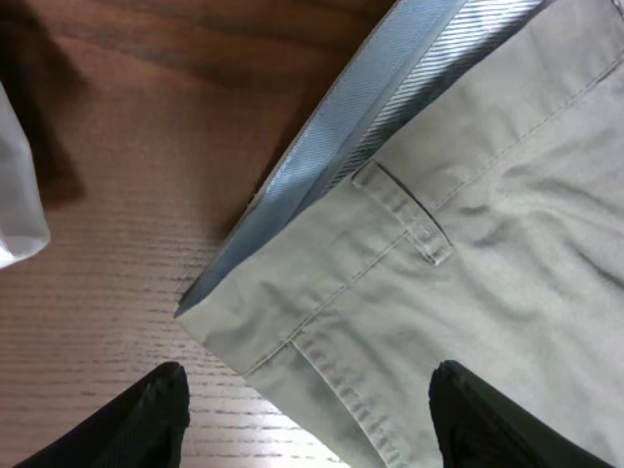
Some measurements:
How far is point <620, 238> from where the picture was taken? ~18.5 cm
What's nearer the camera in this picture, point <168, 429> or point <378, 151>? point <168, 429>
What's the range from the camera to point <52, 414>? ~17.7 cm
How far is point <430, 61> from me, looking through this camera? ~16.2 cm
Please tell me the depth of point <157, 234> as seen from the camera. ~16.8 cm
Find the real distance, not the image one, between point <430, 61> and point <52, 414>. ~21.2 cm
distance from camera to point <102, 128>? ~15.9 cm
